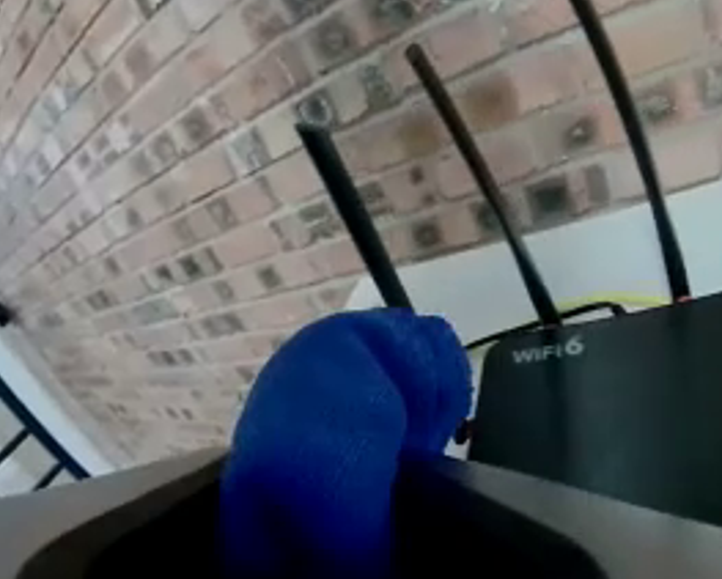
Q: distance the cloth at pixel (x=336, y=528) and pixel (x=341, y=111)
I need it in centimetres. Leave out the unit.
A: 42.7
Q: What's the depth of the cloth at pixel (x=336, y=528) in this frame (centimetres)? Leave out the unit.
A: 8.6
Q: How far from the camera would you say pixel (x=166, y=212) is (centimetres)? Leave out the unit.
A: 62.1
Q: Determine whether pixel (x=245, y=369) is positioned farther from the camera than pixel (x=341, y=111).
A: yes
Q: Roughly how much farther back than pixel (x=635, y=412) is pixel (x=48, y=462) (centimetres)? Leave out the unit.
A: 114.7
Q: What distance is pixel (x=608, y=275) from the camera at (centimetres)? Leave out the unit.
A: 33.1
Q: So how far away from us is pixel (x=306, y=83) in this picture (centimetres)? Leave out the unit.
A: 42.4
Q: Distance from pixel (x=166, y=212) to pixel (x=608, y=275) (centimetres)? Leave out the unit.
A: 61.3
